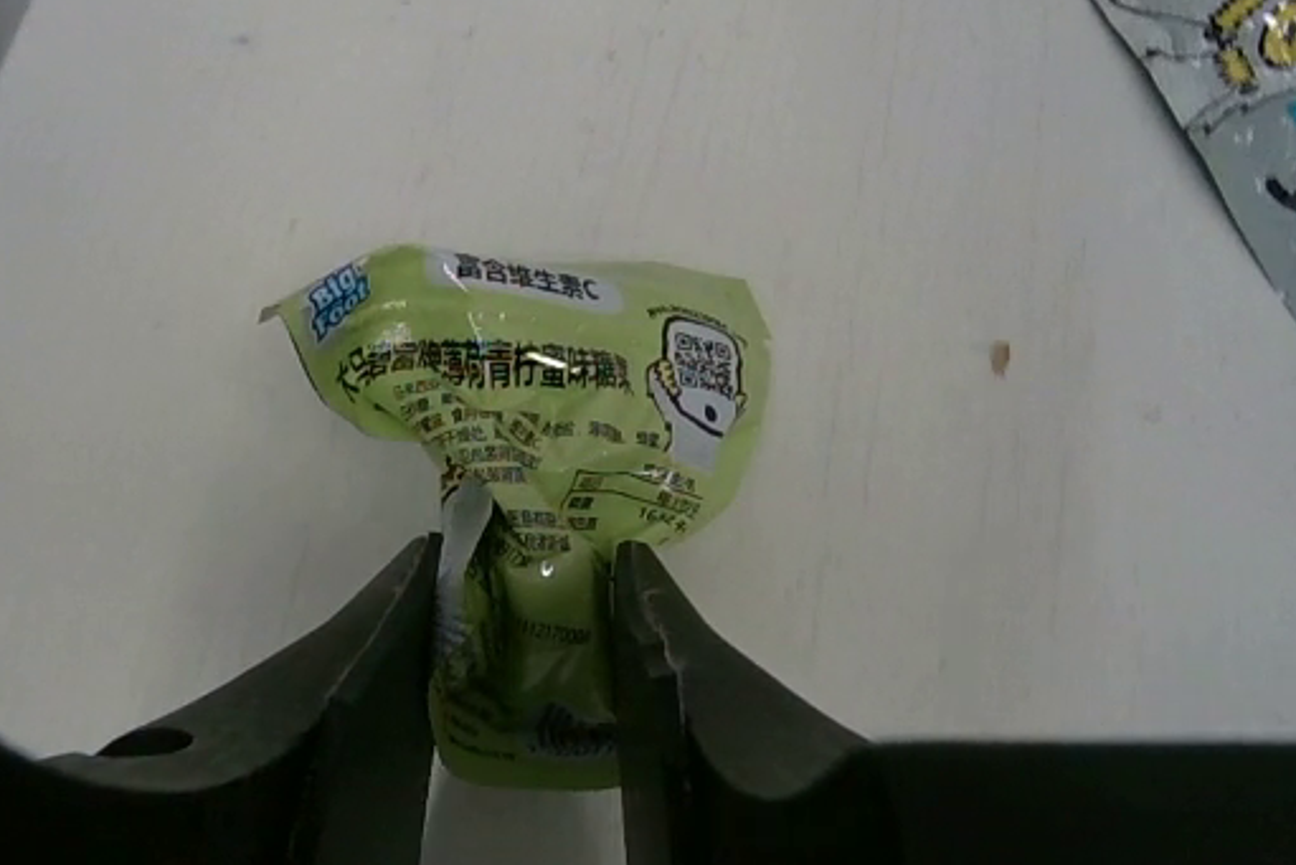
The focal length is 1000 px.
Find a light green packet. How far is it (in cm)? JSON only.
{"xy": [536, 404], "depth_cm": 14.1}
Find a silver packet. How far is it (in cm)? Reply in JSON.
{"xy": [1259, 62], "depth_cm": 19.8}
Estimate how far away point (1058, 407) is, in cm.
18.5
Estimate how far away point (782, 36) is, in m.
0.208
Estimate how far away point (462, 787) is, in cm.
16.3
